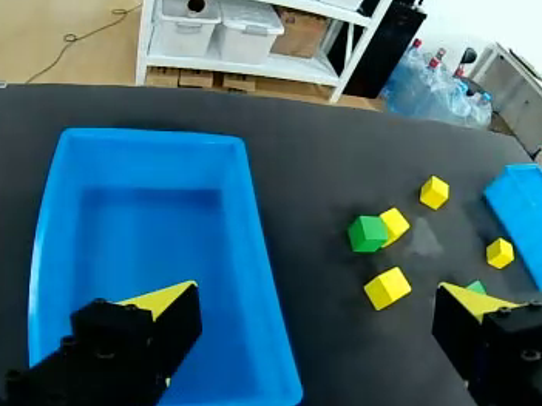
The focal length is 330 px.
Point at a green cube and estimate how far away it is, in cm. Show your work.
Position in the image: (368, 232)
Endpoints: (348, 234), (386, 234)
Size in pixels = 386 - 348 = 38 px
True size ≈ 4.2 cm
Distance = focal length · true size / size in pixels = 330 · 4.2 / 38 = 36.5 cm
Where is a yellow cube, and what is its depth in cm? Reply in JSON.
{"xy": [388, 286], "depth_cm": 30.2}
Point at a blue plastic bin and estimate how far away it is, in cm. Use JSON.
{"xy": [149, 212], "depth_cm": 28.0}
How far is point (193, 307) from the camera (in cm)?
10.7
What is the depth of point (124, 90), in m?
0.364
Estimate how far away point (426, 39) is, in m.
2.247
